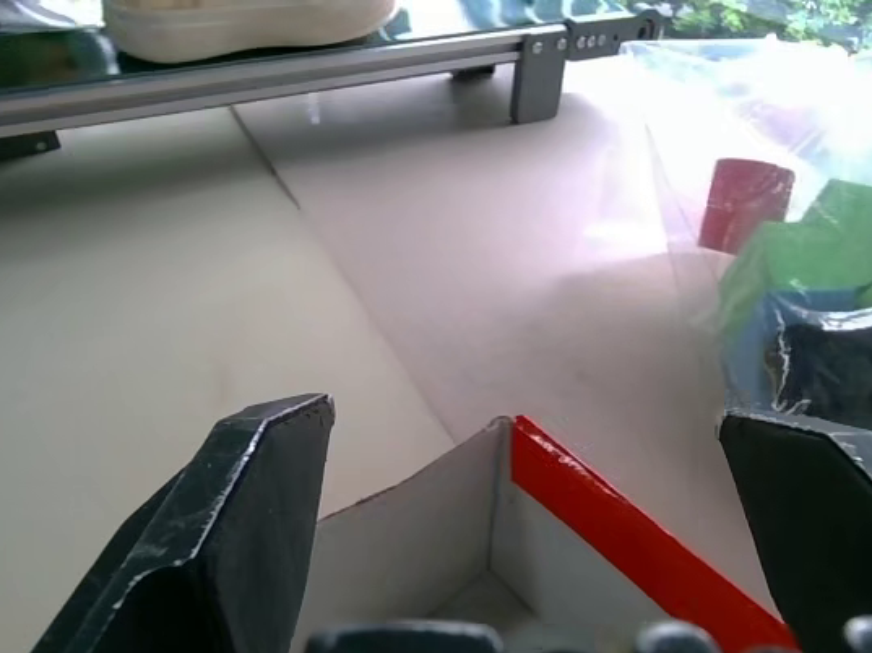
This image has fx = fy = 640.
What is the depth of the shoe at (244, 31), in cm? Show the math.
Actual size ≈ 14.4 cm
Edge pixels: (107, 31), (374, 31)
Size in pixels = 374 - 107 = 267 px
Distance from the camera = focal length × actual size / size in pixels = 640 × 14.4 / 267 = 34.5 cm
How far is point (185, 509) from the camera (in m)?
0.064
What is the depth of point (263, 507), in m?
0.072
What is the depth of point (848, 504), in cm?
7.1
